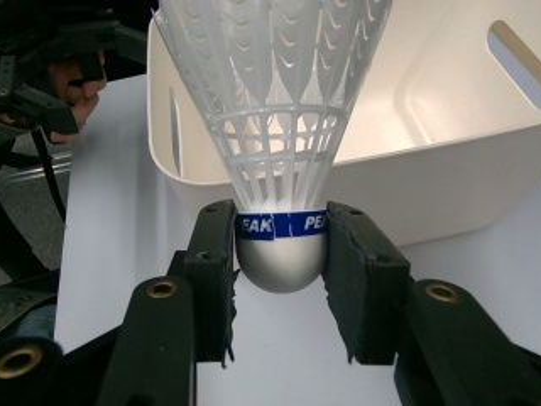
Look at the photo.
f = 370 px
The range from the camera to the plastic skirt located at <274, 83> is 0.077 m.
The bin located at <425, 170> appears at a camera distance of 0.204 m.
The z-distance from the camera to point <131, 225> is 0.338 m.
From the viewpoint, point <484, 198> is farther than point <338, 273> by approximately 0.166 m.
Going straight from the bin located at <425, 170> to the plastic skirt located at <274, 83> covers 0.151 m.
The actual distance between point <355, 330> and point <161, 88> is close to 0.208 m.
